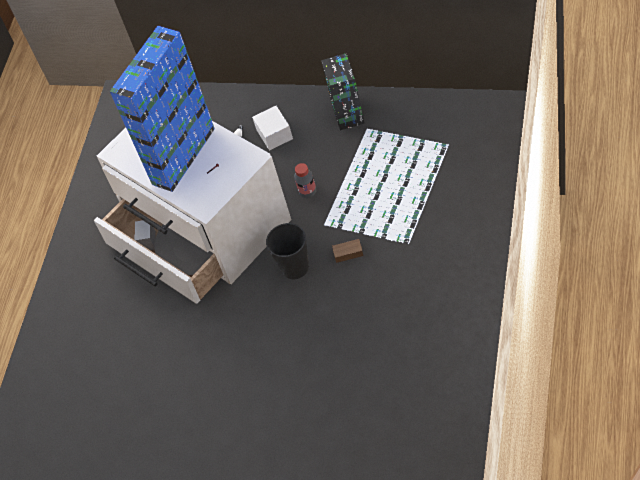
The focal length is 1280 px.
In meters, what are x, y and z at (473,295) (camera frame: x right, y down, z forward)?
(0.338, 0.122, 2.823)

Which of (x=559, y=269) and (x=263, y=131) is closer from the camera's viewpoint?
(x=263, y=131)

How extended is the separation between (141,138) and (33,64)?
6.423 feet

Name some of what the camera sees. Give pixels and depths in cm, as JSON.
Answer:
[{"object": "block", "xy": [145, 234], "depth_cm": 298.4}]

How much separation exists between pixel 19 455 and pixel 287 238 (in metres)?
0.757

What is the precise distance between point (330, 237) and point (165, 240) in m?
0.389

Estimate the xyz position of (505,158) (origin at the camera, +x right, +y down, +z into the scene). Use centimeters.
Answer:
(43.7, -19.2, 302.0)

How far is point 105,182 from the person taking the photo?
317.9 cm

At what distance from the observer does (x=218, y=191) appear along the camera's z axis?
2.793 meters

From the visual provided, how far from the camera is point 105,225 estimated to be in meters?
2.959

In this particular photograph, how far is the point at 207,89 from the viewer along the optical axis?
3.300 meters

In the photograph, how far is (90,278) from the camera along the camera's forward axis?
3020 millimetres

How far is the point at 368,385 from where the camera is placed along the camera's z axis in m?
2.740

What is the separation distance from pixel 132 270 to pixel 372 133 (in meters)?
0.677

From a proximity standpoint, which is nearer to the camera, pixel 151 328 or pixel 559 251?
pixel 151 328

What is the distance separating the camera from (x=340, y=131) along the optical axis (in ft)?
10.329

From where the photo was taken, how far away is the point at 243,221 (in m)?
2.859

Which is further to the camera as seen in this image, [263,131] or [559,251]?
[559,251]
